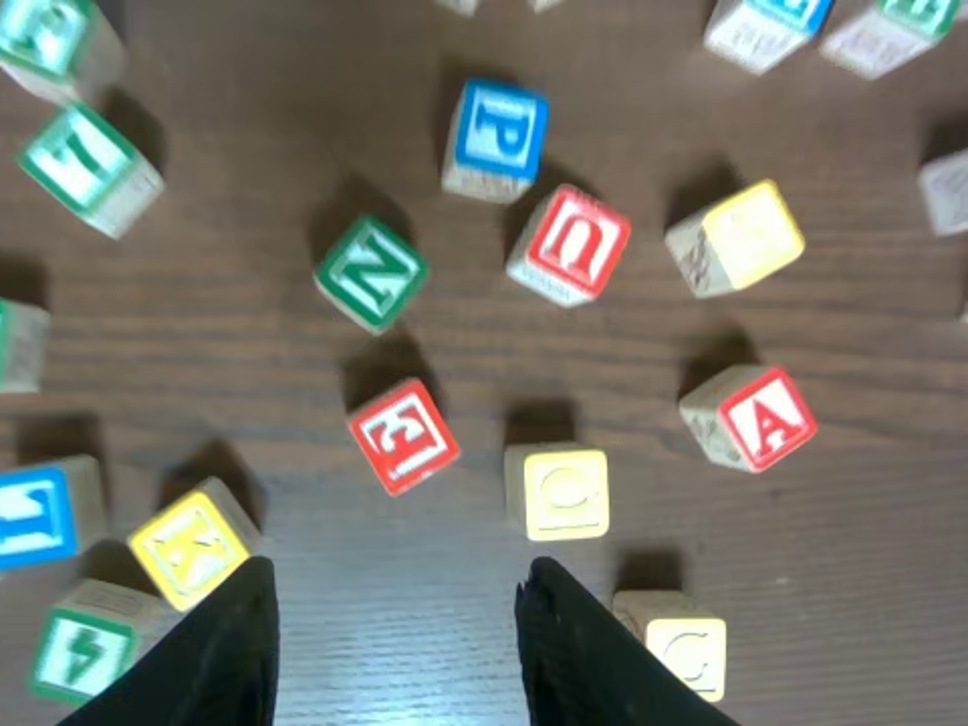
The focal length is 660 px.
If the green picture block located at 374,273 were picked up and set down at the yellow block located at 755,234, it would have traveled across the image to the right.
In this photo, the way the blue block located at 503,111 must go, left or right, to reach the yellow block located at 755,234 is right.
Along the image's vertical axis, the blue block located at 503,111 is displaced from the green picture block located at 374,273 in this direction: up.
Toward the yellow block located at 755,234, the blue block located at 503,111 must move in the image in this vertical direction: down.
